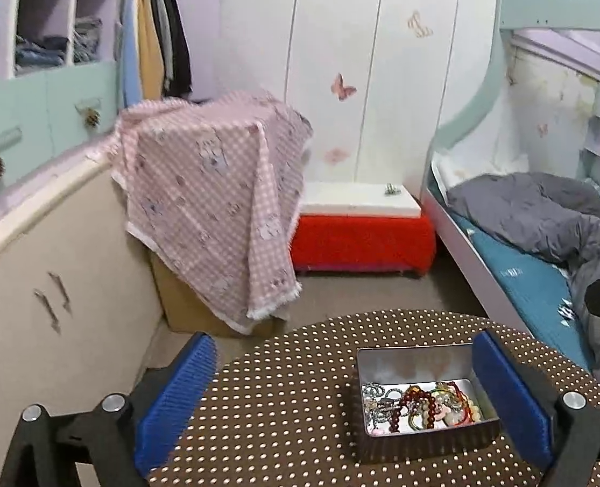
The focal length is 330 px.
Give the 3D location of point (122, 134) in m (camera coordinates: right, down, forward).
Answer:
(-0.548, -0.323, 0.868)

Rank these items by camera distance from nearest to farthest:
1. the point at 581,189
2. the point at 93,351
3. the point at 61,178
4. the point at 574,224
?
the point at 61,178 → the point at 93,351 → the point at 574,224 → the point at 581,189

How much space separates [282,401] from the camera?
316mm

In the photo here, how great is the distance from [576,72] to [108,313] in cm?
254.7

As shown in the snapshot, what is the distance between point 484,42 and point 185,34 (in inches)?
57.65

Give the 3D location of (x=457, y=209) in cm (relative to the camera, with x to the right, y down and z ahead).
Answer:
(69.5, -15.2, 136.0)

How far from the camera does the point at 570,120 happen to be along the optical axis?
1423mm

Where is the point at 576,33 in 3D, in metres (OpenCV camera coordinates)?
(1.180, -0.953, 0.854)

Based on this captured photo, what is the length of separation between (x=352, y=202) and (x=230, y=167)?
72.0cm

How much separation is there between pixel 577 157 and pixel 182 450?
2.408 meters

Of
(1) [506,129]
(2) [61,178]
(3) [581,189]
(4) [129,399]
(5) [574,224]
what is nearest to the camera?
(4) [129,399]

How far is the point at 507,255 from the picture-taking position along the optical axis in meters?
1.062

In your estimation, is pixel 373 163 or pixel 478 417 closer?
pixel 478 417

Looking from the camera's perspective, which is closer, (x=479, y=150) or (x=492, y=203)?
(x=492, y=203)

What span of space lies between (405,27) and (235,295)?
1414mm

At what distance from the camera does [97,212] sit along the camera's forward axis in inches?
31.37

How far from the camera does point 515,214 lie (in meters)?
1.166

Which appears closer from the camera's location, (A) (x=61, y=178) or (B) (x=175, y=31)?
(A) (x=61, y=178)

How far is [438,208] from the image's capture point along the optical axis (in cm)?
150.0

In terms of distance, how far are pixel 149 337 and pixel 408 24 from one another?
5.835ft

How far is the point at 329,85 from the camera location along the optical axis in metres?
1.468

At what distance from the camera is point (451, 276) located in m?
1.654

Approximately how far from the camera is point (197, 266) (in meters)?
1.070
